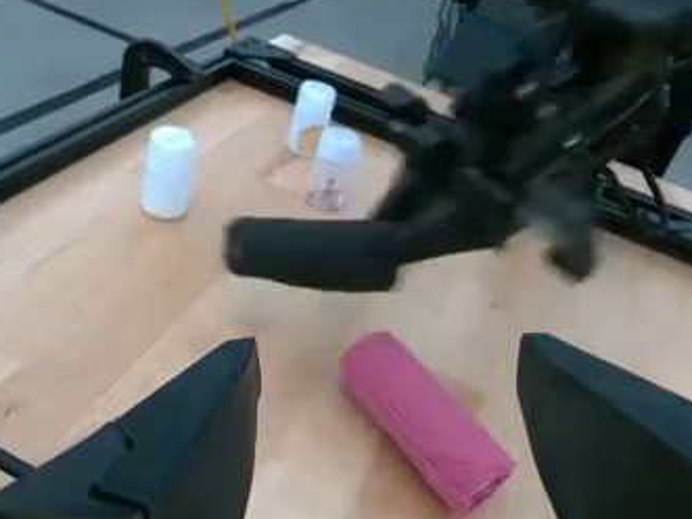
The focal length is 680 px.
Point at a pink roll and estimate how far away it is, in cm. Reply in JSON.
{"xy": [458, 459], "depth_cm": 33.8}
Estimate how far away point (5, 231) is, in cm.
44.2
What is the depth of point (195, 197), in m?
0.526
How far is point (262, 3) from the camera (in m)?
3.611
